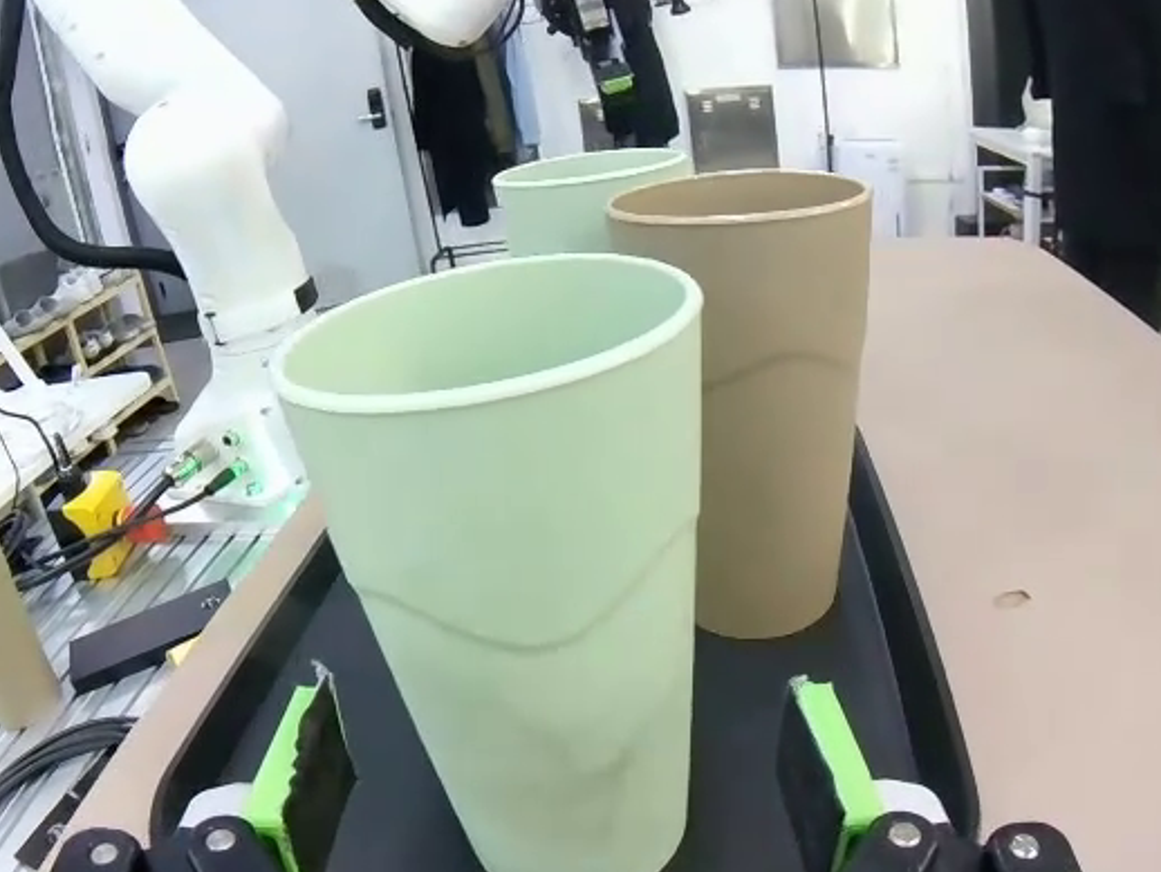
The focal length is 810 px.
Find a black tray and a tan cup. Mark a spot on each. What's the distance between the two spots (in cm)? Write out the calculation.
Black tray: pixel (917, 684), depth ≈ 24.7 cm
Tan cup: pixel (760, 391), depth ≈ 23.6 cm
Gap in the image plane ≈ 11.1 cm
Depth gap = 24.7 − 23.6 = 1.1 cm
Distance = √(gap in the image plane² + depth gap²) = √(11.1² + 1.1²) = 11.2 cm
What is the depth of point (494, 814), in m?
0.187
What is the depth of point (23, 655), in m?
0.505
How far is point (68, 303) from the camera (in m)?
2.615
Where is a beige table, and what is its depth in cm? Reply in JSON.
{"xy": [1085, 503], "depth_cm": 33.3}
